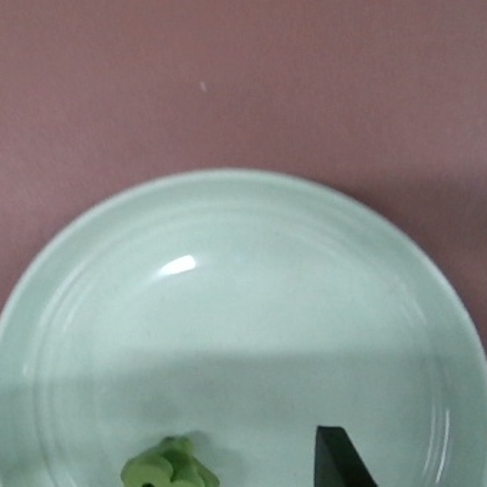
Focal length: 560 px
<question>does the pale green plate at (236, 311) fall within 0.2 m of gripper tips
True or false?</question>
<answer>True.</answer>
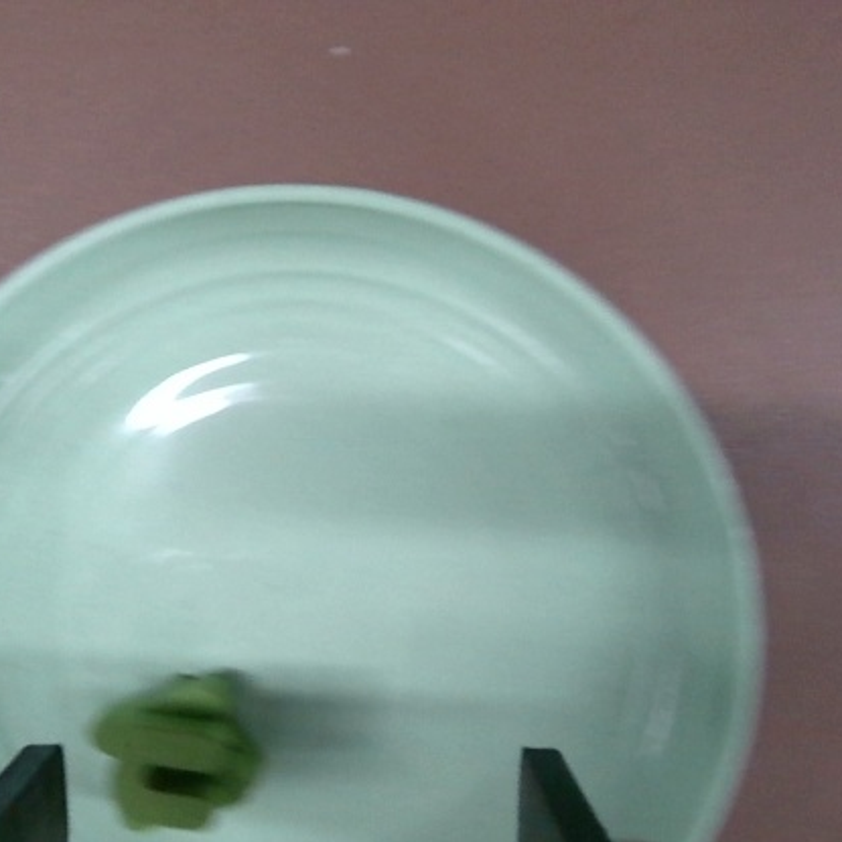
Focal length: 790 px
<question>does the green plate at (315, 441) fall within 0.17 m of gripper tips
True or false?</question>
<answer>True.</answer>
